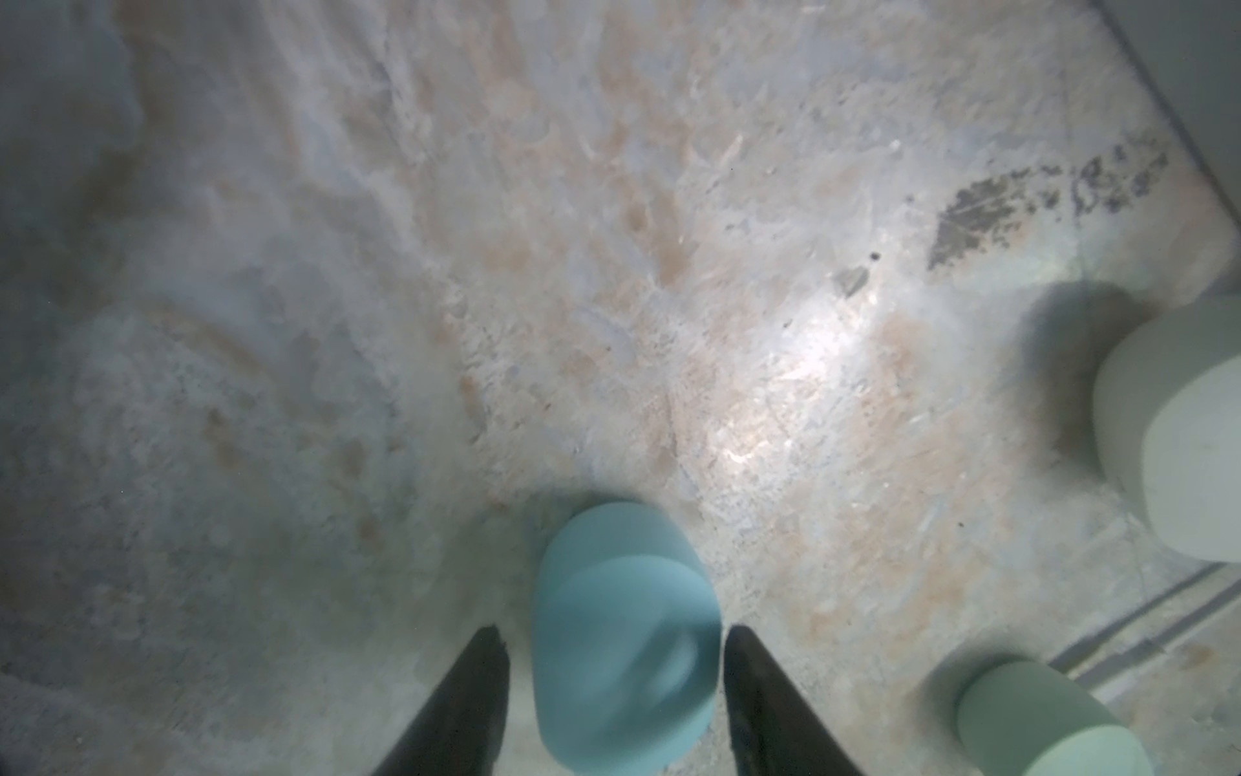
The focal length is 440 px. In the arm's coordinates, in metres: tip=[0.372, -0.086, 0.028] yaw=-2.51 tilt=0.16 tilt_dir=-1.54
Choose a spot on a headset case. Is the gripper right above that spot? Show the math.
Headset case: pixel (625, 637)
Where the gripper would land: (612, 642)
Offset right in the image ≈ 0.002 m
Offset up in the image ≈ 0.011 m
Image right, in the arm's axes = (cos(yaw), sin(yaw)) = (cos(-2.51), sin(-2.51)) = (-0.807, -0.590)
Image up, in the arm's axes = (-sin(yaw), cos(yaw)) = (0.590, -0.807)
Move = offset right × image right + offset up × image up = 0.002 × (-0.807, -0.590) + 0.011 × (0.590, -0.807) = (0.005, -0.010) m
Goal = tip + move = (0.372, -0.086) + (0.005, -0.010) = (0.377, -0.096) m
Length of the move = √(0.005² + (-0.010)²) = 0.011 m
Lined up (within 0.02 m)? 0.011 < 0.02, so yes
